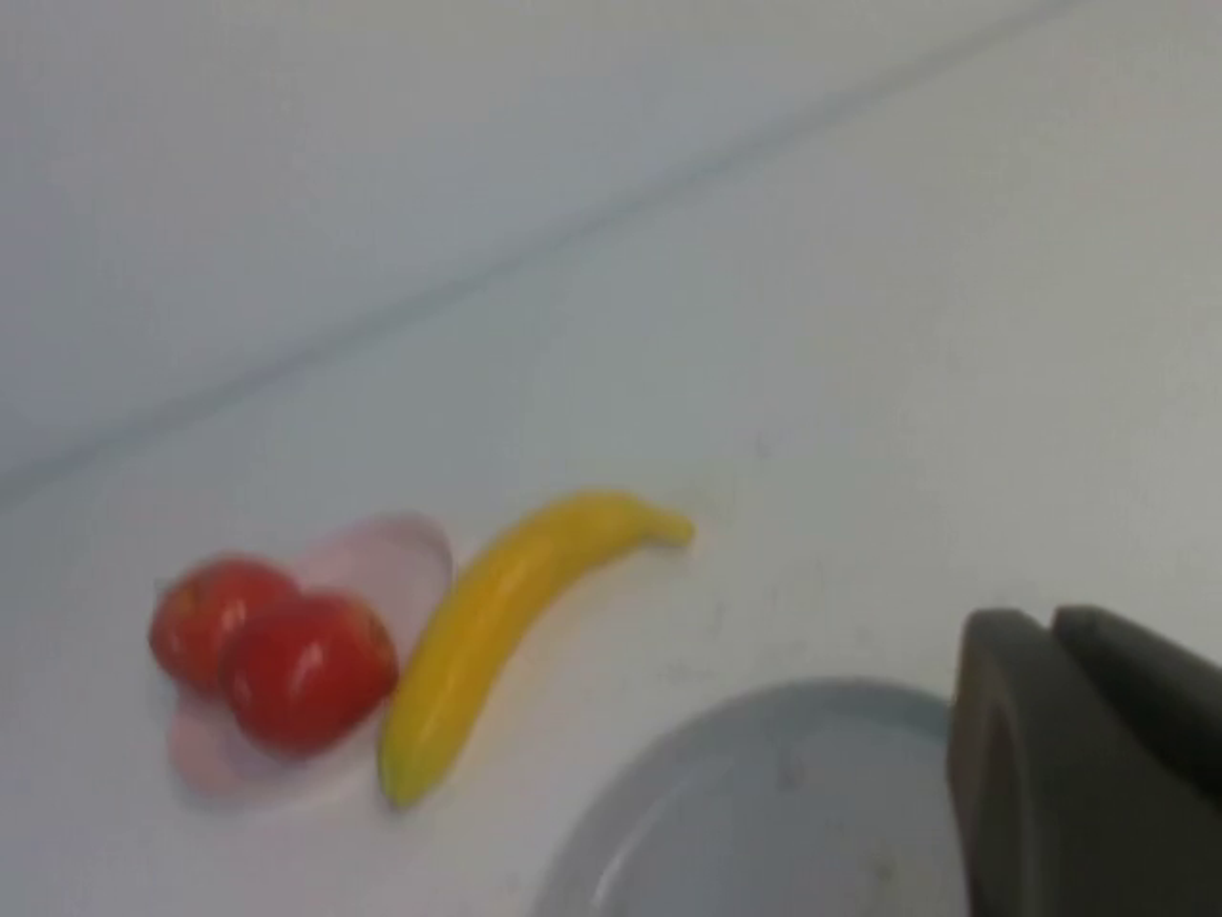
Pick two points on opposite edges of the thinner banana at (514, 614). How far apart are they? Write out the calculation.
Real span ≈ 16.2 cm
Edges: (380, 744), (637, 496)
Span in the image = √((637 − 380)² + (744 − 496)²) = 357 px
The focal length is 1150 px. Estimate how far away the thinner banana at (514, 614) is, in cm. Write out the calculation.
Depth = focal length × real span / span in the image = 1150 × 16.2 / 357 = 52.2 cm
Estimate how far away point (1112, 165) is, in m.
0.564
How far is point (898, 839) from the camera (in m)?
0.383
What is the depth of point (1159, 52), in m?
0.608
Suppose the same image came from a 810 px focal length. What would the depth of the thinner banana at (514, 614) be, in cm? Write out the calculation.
Depth = focal length × real span / span in the image = 810 × 16.2 / 357 = 36.8 cm
